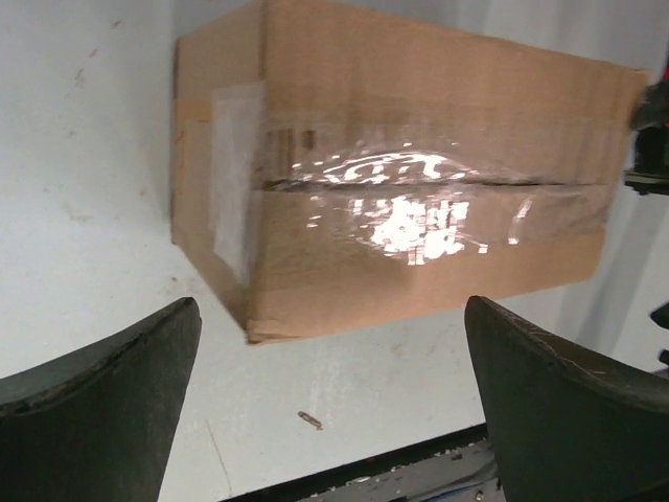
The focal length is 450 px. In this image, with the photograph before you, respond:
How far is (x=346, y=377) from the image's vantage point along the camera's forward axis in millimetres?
335

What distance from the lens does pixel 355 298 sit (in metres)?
0.146

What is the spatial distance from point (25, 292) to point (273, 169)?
6.41 inches

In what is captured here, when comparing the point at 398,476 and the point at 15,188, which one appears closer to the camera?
the point at 15,188

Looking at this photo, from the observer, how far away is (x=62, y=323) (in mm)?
223

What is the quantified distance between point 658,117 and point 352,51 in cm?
16.3

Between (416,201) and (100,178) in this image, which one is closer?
(416,201)

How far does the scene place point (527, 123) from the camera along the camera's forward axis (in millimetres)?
162

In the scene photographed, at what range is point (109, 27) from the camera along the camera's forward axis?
0.626ft

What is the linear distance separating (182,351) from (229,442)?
0.649ft

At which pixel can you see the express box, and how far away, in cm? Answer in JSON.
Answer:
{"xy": [436, 94], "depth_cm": 13.8}

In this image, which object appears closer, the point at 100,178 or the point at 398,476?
the point at 100,178

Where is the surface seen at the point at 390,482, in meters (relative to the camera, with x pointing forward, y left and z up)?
(0.407, -0.051, -0.212)

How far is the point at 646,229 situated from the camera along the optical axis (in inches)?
19.19

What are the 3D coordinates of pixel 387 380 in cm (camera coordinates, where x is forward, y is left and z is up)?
(35.9, -4.2, -10.4)

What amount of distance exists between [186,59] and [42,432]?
6.50 inches

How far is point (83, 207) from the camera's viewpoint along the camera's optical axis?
0.687 feet

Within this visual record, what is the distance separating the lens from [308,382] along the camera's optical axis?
318 millimetres
